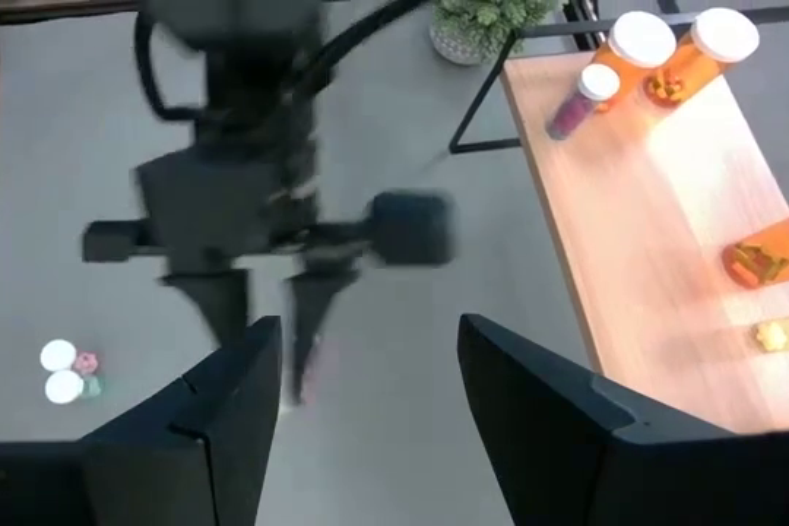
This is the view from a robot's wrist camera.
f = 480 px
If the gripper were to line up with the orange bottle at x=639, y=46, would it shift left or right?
right
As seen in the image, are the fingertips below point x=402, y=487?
no
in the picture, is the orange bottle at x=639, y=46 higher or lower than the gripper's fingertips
higher
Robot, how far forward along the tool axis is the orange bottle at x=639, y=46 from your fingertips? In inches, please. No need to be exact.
11
